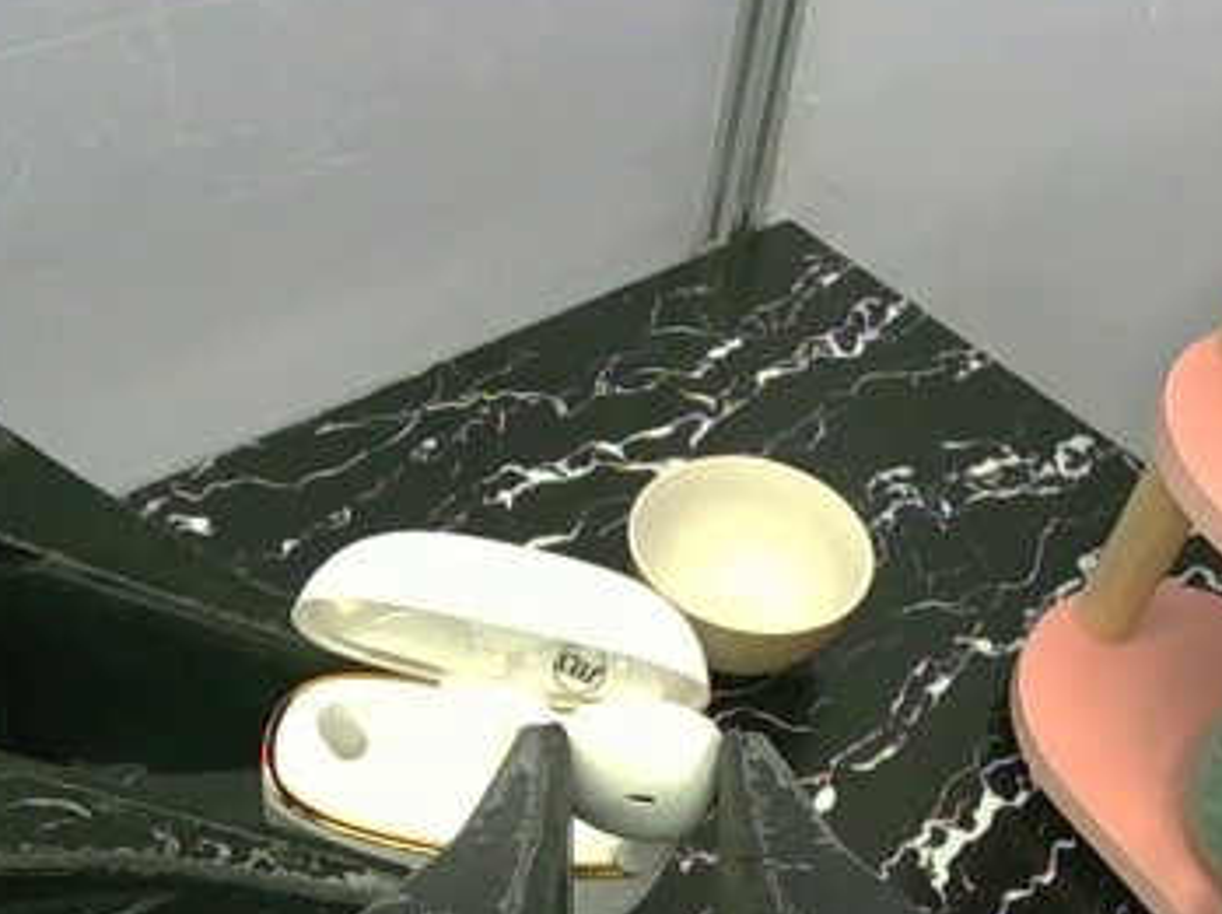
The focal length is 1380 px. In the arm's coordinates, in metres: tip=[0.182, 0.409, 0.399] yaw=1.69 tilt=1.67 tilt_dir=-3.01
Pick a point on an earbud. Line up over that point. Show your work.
Earbud: pixel (646, 758)
Going straight down, the gripper lands at: (648, 760)
Error right in the picture ≈ -0.001 m
Error up in the picture ≈ -0.005 m
Picture right, in the arm's axes = (cos(yaw), sin(yaw)) = (cos(1.69), sin(1.69)) = (-0.119, 0.993)
Picture up, in the arm's axes = (-sin(yaw), cos(yaw)) = (-0.993, -0.119)
Move = error right · picture right + error up · picture up = -0.001 · (-0.119, 0.993) + (-0.005) · (-0.993, -0.119) = (0.005, 0.000) m
Target = tip + move = (0.182, 0.409) + (0.005, 0.000) = (0.187, 0.409) m
Distance to move = √(0.005² + 0.000²) = 0.005 m
Lined up before moving (within 0.02 m)? 0.005 < 0.02, so yes
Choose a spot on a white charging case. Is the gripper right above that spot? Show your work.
White charging case: pixel (491, 639)
Going straight down, the gripper lands at: (648, 760)
Error right in the picture ≈ -0.019 m
Error up in the picture ≈ 0.023 m
Picture right, in the arm's axes = (cos(yaw), sin(yaw)) = (cos(1.69), sin(1.69)) = (-0.119, 0.993)
Picture up, in the arm's axes = (-sin(yaw), cos(yaw)) = (-0.993, -0.119)
Move = error right · picture right + error up · picture up = -0.019 · (-0.119, 0.993) + 0.023 · (-0.993, -0.119) = (-0.021, -0.022) m
Target = tip + move = (0.182, 0.409) + (-0.021, -0.022) = (0.161, 0.387) m
Distance to move = √((-0.021)² + (-0.022)²) = 0.030 m
Lined up (within 0.02 m)? 0.030 ≥ 0.02, so no
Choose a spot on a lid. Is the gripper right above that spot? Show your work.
Lid: pixel (428, 604)
Going straight down, the gripper lands at: (648, 760)
Error right in the picture ≈ -0.027 m
Error up in the picture ≈ 0.025 m
Picture right, in the arm's axes = (cos(yaw), sin(yaw)) = (cos(1.69), sin(1.69)) = (-0.119, 0.993)
Picture up, in the arm's axes = (-sin(yaw), cos(yaw)) = (-0.993, -0.119)
Move = error right · picture right + error up · picture up = -0.027 · (-0.119, 0.993) + 0.025 · (-0.993, -0.119) = (-0.022, -0.030) m
Target = tip + move = (0.182, 0.409) + (-0.022, -0.030) = (0.160, 0.379) m
Distance to move = √((-0.022)² + (-0.030)²) = 0.037 m
Lined up (within 0.02 m)? 0.037 ≥ 0.02, so no
